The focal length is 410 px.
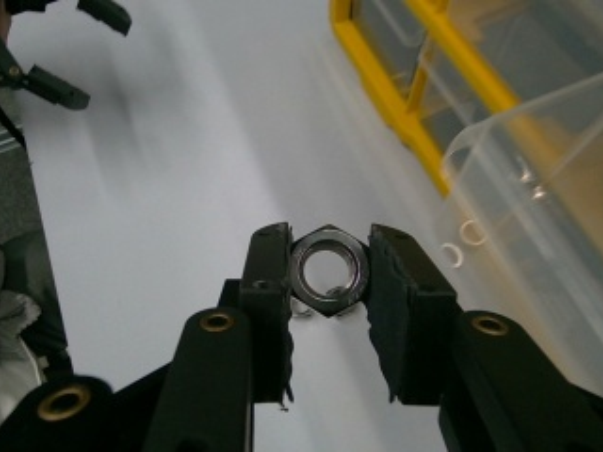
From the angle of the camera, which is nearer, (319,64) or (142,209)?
(142,209)

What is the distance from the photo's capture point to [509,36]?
0.712ft

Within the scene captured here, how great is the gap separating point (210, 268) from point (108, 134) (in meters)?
0.174

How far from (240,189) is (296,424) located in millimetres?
189

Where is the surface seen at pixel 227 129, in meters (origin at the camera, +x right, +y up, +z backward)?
(-0.069, 0.090, -0.379)

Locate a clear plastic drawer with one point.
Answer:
(585, 189)

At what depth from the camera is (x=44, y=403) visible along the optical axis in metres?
0.053

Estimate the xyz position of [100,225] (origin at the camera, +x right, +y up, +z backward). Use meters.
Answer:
(-0.172, 0.001, -0.345)

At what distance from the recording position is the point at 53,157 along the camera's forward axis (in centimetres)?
37.5

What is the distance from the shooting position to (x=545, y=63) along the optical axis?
20.3 cm

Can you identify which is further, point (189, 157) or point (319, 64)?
point (319, 64)

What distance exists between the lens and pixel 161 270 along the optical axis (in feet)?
1.070

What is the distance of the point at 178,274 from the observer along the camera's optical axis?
0.324m

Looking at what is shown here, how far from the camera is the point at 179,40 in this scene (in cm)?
42.8

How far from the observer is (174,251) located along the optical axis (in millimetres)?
333

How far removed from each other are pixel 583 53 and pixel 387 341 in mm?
175

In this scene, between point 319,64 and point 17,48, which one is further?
point 17,48

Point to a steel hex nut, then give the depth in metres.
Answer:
[328, 272], 0.318 metres

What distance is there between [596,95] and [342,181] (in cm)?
21.7
